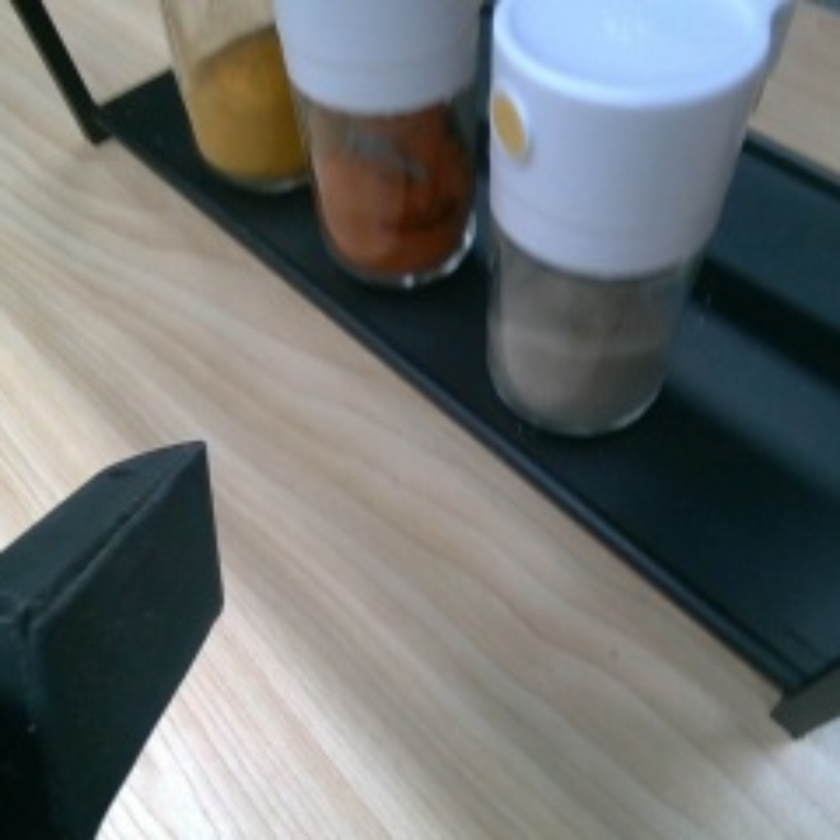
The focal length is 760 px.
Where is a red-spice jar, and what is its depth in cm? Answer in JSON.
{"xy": [383, 54], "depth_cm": 20.8}
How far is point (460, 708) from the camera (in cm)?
22.5
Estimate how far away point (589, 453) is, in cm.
25.6
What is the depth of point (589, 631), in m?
0.236
